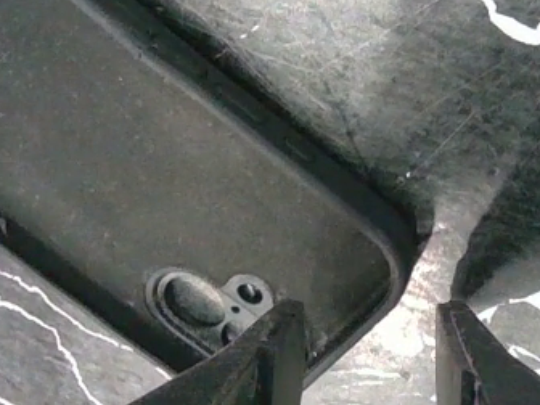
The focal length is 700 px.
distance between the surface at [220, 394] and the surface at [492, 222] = 0.070 metres
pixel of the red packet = Not in this picture
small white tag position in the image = Not found
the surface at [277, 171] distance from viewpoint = 0.149 metres
